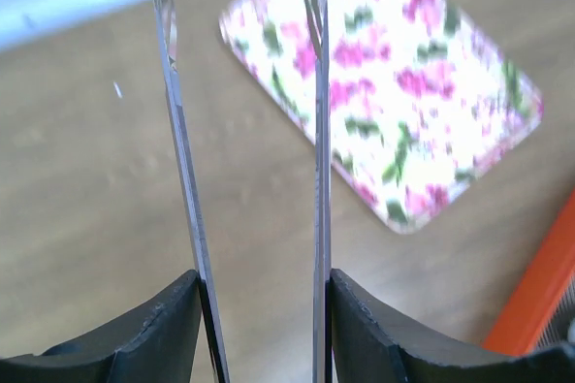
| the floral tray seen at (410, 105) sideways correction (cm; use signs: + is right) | 15.3 |
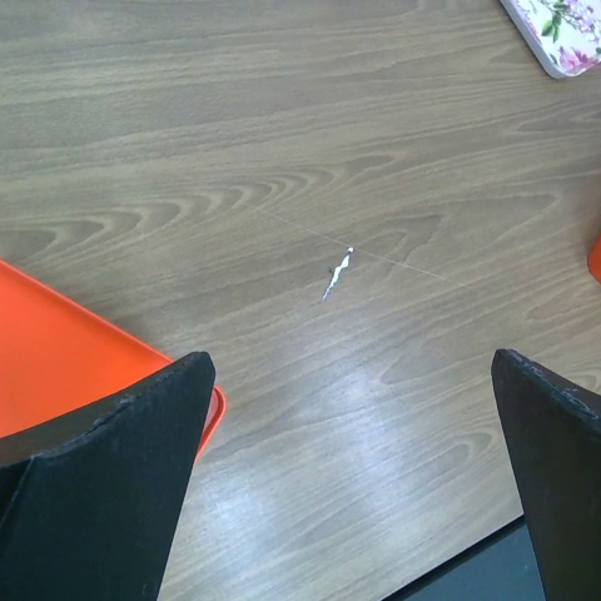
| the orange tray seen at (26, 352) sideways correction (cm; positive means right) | -18.7 |
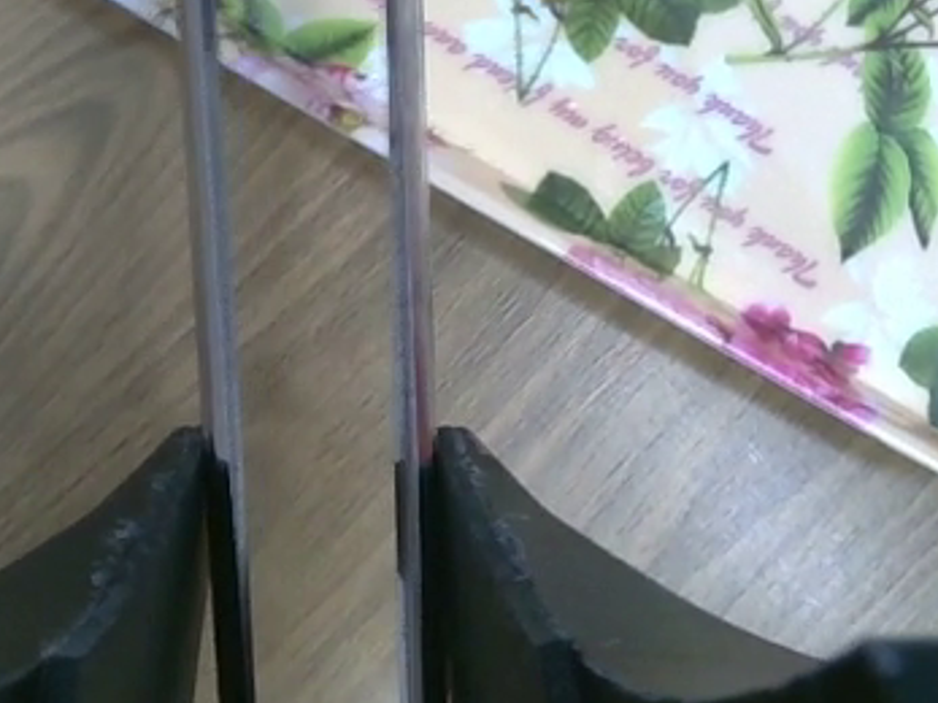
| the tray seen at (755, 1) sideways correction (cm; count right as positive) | 8.2 |
